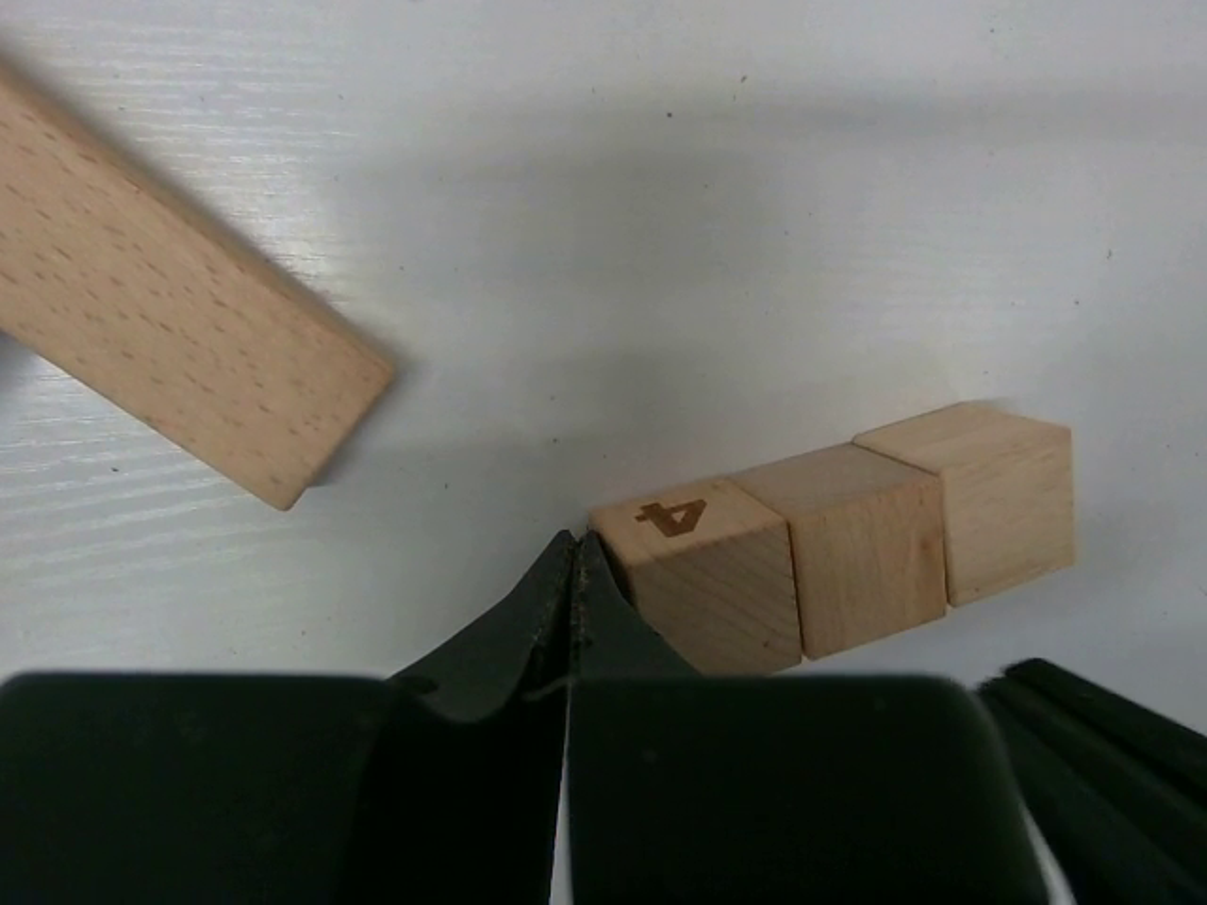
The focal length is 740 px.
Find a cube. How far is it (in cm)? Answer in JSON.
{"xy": [1004, 466], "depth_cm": 13.8}
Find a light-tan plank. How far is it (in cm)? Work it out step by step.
Location: (127, 287)
Endpoints: (79, 378), (201, 215)
Apparent span = sqrt((201 - 79)**2 + (378 - 215)**2) = 204 px
Actual span ~ 3.1 cm
Depth = focal length * actual span / apparent span = 740 * 3.1 / 204 = 11.2 cm
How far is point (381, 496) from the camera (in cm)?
14.0
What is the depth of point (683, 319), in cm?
14.7
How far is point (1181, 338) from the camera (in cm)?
17.8
